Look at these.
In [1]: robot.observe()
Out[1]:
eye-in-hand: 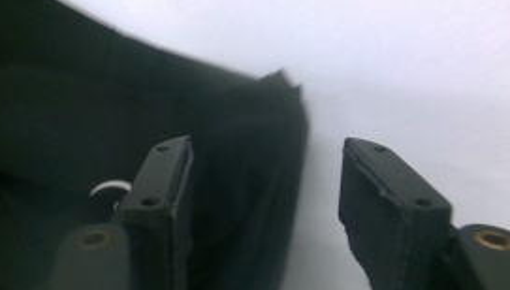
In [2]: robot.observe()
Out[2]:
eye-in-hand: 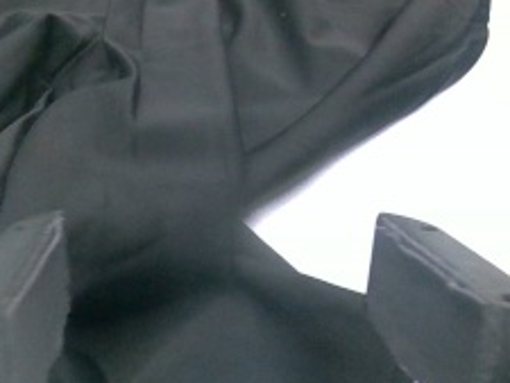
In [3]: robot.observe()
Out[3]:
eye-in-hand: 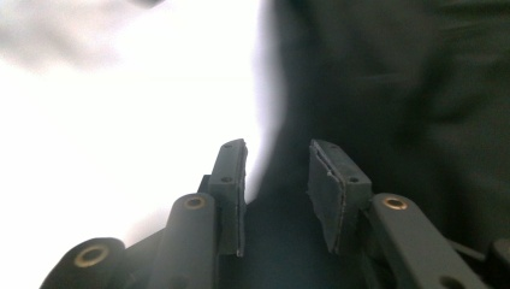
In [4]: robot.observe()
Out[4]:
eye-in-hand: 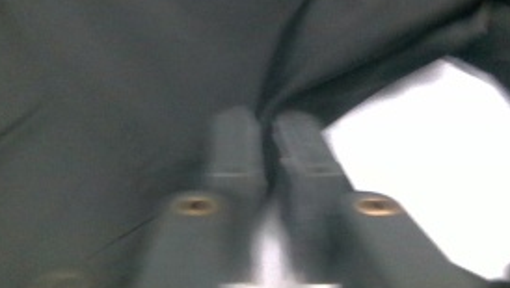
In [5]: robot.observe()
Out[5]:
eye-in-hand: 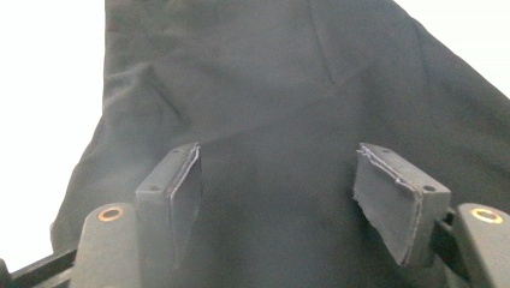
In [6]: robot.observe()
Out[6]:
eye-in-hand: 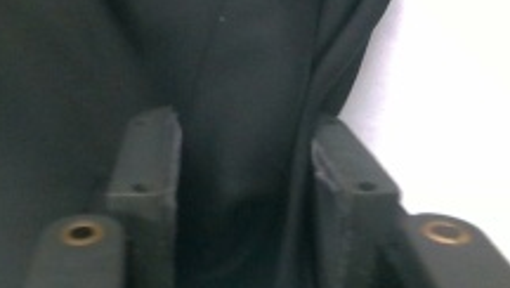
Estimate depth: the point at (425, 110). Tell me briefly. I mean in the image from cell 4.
Around 11.3 cm.
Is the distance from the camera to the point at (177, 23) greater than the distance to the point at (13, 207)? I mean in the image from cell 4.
yes
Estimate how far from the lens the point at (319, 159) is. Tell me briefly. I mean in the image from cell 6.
About 8.7 cm from the camera.
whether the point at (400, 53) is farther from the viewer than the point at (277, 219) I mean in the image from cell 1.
yes
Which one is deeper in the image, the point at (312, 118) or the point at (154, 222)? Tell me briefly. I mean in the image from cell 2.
The point at (312, 118) is further.
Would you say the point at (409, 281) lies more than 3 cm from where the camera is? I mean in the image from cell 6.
yes
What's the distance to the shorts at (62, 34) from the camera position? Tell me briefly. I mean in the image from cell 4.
Somewhere near 14.4 cm.
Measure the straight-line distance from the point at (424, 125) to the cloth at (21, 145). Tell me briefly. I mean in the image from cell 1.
That's roughly 16.2 cm.
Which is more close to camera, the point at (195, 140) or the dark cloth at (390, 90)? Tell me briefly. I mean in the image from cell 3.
The point at (195, 140), I think.
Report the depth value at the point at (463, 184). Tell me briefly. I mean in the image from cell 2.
It's 19.3 cm away.
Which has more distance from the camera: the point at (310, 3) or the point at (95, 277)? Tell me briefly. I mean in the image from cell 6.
The point at (310, 3) is farther.
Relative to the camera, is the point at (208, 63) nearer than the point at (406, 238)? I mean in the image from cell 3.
no
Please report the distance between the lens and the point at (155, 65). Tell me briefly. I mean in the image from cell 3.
18.4 cm or so.
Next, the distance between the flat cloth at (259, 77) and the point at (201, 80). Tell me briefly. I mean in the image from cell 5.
roughly 3.9 cm
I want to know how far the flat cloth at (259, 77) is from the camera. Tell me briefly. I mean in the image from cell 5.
The camera is 16.6 cm from the flat cloth at (259, 77).
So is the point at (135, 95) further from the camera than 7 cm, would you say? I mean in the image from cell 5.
yes
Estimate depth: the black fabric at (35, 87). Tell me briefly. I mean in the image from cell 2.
It's roughly 18.8 cm from the lens.
